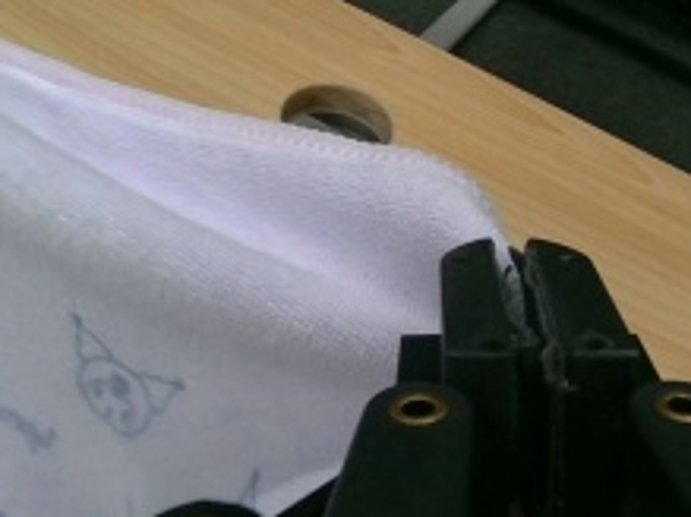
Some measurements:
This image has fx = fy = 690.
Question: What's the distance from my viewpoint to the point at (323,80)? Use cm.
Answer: 32.7 centimetres.

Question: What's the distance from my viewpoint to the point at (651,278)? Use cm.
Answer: 28.4 centimetres.

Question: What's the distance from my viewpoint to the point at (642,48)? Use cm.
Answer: 159.6 centimetres.

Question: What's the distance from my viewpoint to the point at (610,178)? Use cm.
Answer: 31.9 centimetres.

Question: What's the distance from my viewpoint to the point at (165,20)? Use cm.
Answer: 33.4 centimetres.

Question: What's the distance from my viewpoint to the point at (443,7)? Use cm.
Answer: 154.2 centimetres.

